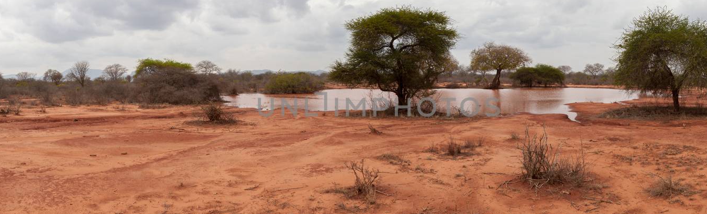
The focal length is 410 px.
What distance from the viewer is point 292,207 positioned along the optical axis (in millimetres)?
4576

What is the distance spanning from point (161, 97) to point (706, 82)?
23675 millimetres

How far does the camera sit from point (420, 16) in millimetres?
16163

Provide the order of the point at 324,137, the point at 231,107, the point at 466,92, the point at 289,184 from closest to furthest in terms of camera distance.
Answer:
the point at 289,184 < the point at 324,137 < the point at 231,107 < the point at 466,92

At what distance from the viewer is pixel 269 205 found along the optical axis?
4.65 metres

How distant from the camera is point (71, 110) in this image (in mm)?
16934

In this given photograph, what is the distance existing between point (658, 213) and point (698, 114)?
1224 cm

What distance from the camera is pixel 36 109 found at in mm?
16264

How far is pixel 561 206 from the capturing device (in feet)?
14.4

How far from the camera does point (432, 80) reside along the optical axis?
690 inches

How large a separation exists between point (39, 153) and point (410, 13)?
494 inches

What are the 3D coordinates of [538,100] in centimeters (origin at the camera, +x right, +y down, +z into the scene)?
(1213, -43, 2645)

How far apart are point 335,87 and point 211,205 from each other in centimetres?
5152

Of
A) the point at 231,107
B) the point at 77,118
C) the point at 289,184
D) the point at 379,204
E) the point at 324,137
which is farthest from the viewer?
the point at 231,107

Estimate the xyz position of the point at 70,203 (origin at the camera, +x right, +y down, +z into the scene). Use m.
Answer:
(-3.02, 1.04, 4.63)

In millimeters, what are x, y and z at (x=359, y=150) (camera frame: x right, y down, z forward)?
(129, 814, 7773)

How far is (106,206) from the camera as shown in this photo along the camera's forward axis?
4.57 meters

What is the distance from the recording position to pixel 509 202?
461cm

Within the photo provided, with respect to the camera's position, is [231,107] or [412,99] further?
[231,107]

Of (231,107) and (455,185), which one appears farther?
(231,107)

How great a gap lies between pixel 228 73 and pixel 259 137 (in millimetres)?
75059

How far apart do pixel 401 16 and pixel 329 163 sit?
10.5 meters

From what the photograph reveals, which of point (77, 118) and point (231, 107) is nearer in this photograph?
point (77, 118)
